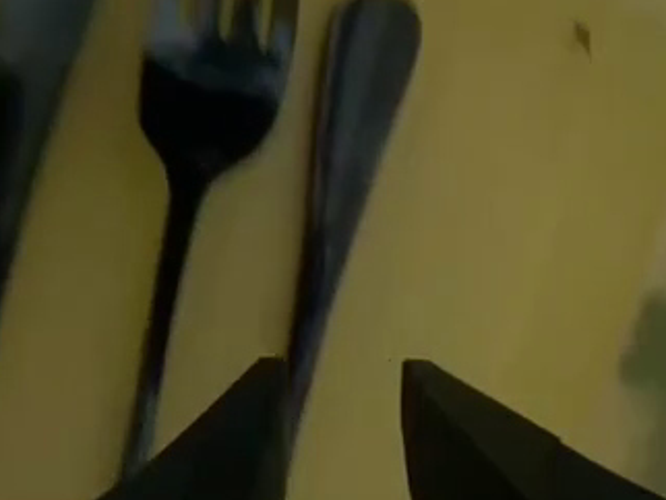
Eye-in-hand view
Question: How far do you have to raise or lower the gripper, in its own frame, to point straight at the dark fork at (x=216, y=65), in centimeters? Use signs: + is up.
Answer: 5.0

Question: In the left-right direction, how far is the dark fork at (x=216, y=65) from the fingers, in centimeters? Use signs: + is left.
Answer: 2.6

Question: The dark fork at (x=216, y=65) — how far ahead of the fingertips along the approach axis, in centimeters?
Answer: 3.9

